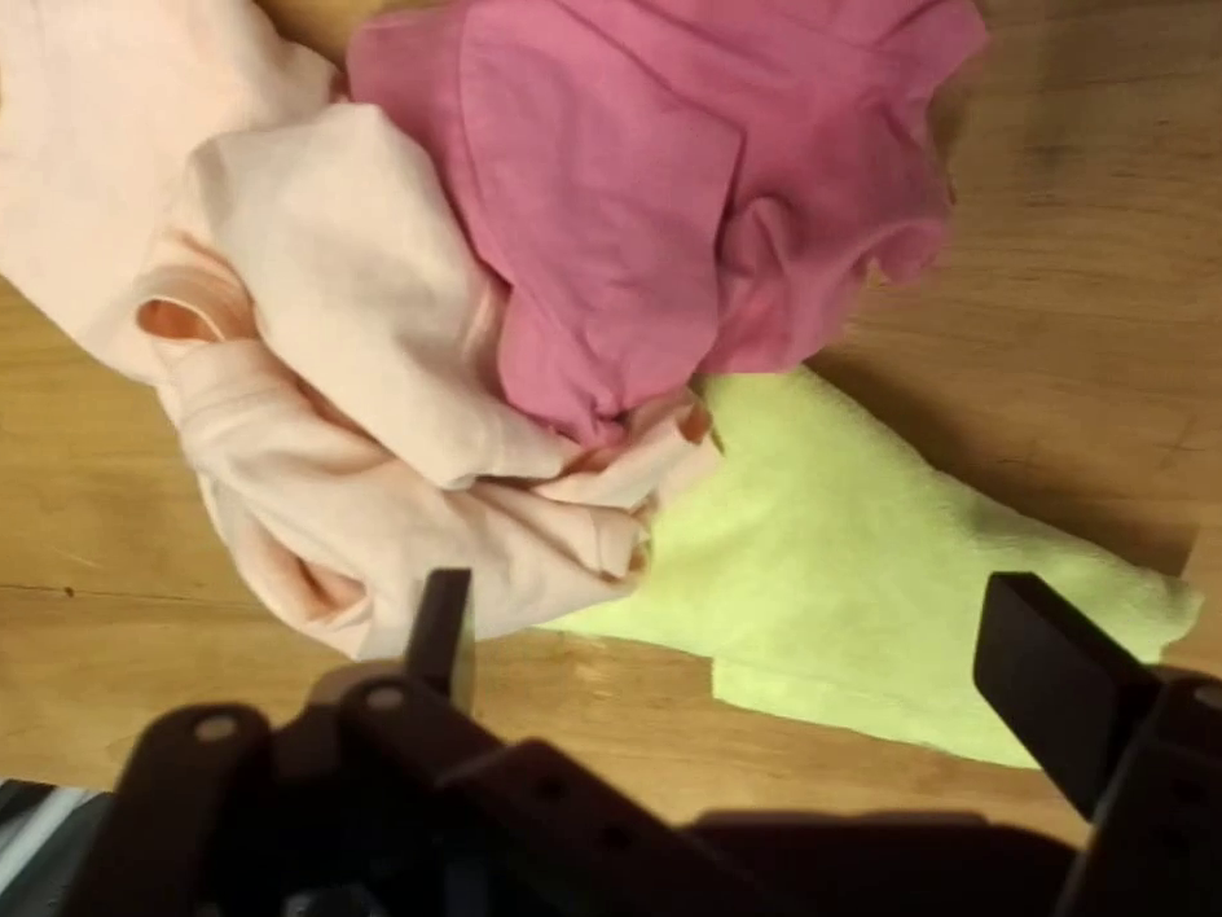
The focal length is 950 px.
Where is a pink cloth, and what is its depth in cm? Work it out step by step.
Pixel: (343, 435)
Endpoints: (179, 435), (429, 161)
Apparent size = √((429 - 179)² + (435 - 161)²) = 371 px
Real size ≈ 9.8 cm
Distance from the camera = focal length × real size / apparent size = 950 × 9.8 / 371 = 25.1 cm
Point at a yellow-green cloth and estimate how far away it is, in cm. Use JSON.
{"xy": [826, 552], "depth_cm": 31.9}
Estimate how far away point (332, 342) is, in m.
0.240
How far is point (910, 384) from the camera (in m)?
0.321
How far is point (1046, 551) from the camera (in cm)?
29.2
